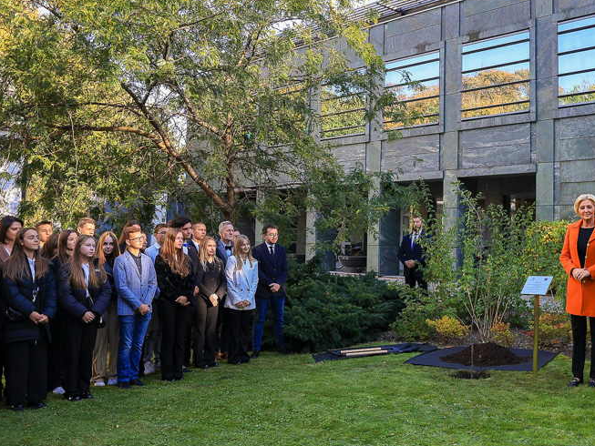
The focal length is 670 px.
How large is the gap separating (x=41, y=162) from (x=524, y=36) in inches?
530

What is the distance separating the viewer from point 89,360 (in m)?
7.70

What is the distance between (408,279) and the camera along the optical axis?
43.9ft

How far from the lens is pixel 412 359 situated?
30.4ft

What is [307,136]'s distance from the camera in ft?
41.0

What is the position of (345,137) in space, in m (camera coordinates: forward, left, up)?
(23.23, -1.69, 2.98)

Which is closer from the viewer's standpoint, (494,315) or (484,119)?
(494,315)

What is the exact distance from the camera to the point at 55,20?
35.7 feet

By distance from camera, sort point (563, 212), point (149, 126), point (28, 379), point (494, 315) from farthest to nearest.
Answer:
1. point (563, 212)
2. point (149, 126)
3. point (494, 315)
4. point (28, 379)

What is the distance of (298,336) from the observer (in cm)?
1039

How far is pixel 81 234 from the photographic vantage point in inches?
321

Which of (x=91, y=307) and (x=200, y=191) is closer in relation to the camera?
(x=91, y=307)

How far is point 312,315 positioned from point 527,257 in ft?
11.3

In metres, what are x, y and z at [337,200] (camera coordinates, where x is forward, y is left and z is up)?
(12.39, -0.75, 0.42)

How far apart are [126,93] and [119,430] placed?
295 inches

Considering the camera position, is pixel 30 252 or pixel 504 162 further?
pixel 504 162

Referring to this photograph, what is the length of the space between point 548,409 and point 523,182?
648 inches

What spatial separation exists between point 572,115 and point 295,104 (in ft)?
28.5

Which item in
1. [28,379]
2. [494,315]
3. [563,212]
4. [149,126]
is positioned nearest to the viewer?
[28,379]

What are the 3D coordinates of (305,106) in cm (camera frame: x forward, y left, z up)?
(1258, -16, 220)

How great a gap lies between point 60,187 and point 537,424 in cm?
886

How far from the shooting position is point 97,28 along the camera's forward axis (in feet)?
31.5

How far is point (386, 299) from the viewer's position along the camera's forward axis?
12.5 m
